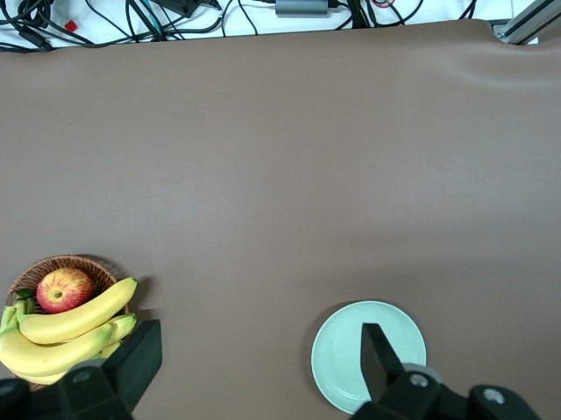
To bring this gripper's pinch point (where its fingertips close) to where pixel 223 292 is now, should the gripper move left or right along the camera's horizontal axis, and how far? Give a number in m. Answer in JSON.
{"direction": "left", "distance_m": 0.094}

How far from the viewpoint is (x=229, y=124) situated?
607 mm

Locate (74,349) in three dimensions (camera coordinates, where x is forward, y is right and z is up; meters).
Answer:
(0.490, -0.303, -0.198)

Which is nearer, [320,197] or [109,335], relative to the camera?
[109,335]

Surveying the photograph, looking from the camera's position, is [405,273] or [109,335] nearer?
[109,335]

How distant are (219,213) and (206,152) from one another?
4.40 inches

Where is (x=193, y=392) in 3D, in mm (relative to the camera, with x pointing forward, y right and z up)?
(594, -159, -315)

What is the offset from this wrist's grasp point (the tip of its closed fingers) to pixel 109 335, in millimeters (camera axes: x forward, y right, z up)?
(352, -256, -125)

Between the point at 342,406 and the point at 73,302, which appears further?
the point at 342,406

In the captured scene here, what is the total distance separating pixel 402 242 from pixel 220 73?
44.7 centimetres

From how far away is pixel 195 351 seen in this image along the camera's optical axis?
1.957 ft

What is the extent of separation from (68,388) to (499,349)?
0.709 meters

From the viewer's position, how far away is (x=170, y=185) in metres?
0.602

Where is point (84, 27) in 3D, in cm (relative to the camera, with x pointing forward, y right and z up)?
(61.4, -36.2, 34.0)

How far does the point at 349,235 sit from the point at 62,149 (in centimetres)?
53.3

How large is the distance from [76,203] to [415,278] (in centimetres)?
61.7

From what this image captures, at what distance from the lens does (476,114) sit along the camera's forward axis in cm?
61.8

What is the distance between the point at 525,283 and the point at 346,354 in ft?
1.153

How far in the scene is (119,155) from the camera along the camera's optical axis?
1.970 feet

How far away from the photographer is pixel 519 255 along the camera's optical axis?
0.614m

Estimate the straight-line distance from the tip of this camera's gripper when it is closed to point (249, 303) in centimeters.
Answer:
45.0

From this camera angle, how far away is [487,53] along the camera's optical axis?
2.041 ft

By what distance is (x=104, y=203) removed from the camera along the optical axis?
598mm

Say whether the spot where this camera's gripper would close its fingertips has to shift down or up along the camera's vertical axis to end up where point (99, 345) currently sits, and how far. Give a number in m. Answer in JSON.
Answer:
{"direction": "down", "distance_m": 0.134}

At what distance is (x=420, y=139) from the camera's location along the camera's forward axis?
0.614 meters
